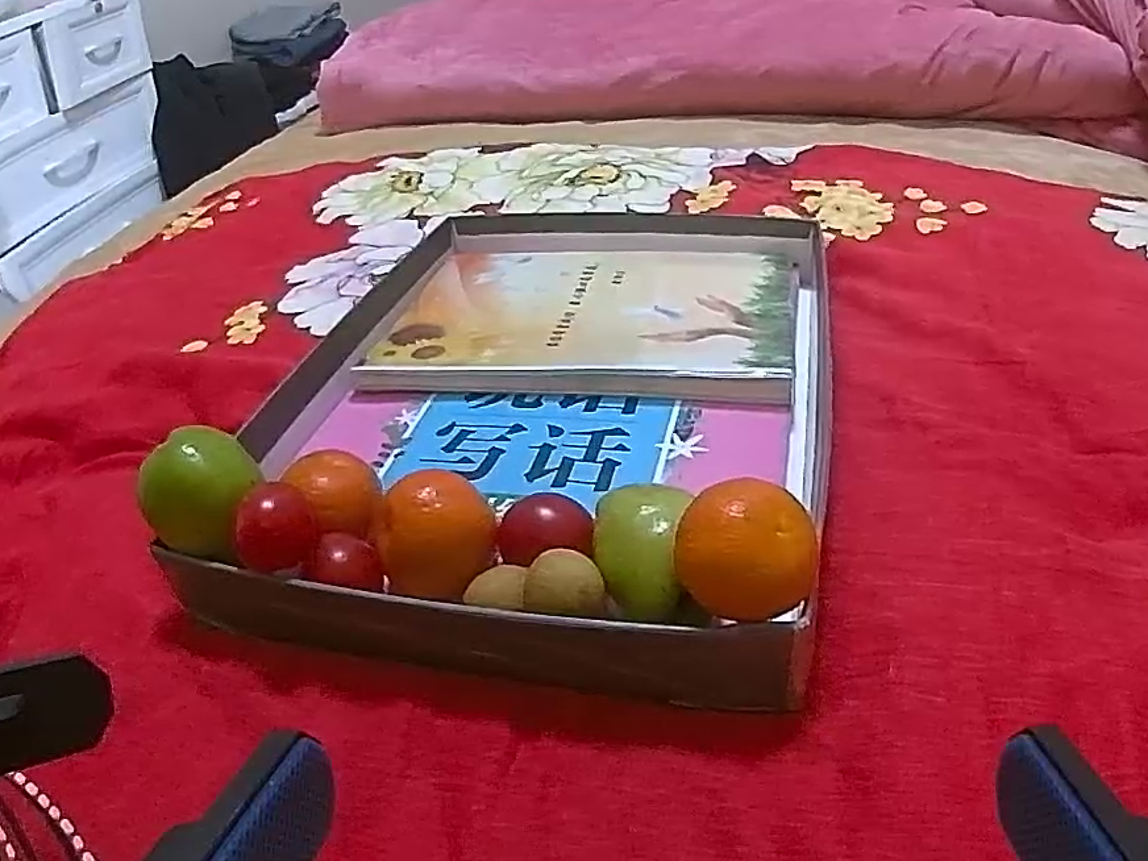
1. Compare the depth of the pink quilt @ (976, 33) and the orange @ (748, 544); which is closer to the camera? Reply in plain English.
Of the pink quilt and the orange @ (748, 544), the shallower in depth is the orange.
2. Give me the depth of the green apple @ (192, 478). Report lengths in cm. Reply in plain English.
Looking through the camera, the green apple @ (192, 478) is about 22.6 cm away.
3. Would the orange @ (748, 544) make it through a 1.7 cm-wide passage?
no
